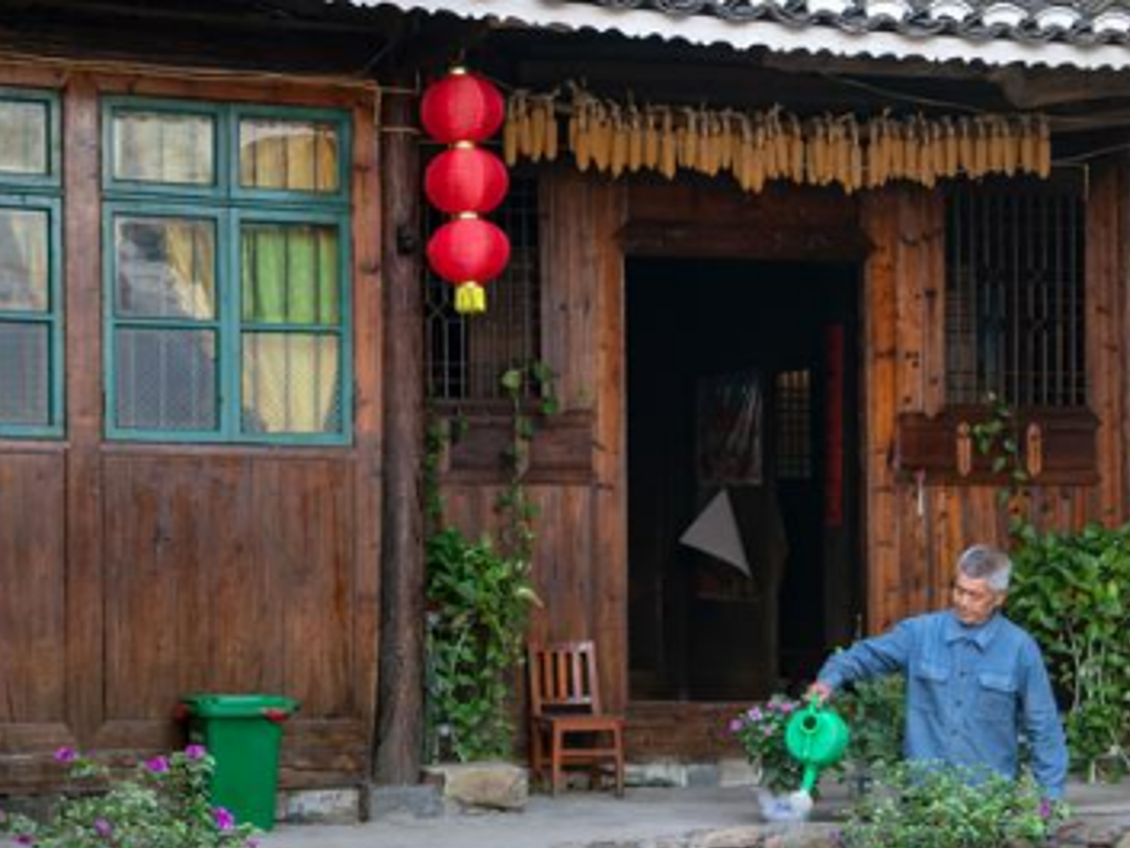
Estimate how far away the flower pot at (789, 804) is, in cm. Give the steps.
Endpoints: (758, 804), (814, 804)
Physical span ≈ 26.9 cm
Apparent span = 814 − 758 = 56 px
Focal length ≈ 2400 px
Depth = focal length × physical span ÷ apparent span = 2400 × 26.9 ÷ 56 = 1152.9 cm
